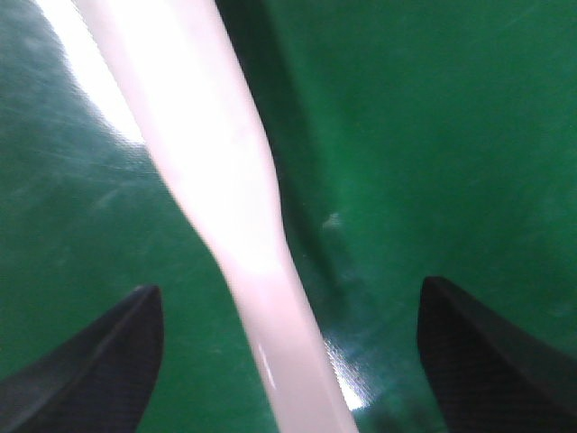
**Of the point at (213,67) and the point at (160,260), is the latter farther from the camera? True or false?**
true

**What depth would a depth sensor at the camera report for the point at (521,211)?**
Looks like 21.6 centimetres.

**Less than 10 centimetres from the camera: is that where the point at (493,13) is? True or false?**
false

**Any idea how far the point at (160,260) is from the point at (367,293)?**
I get 10.3 centimetres.

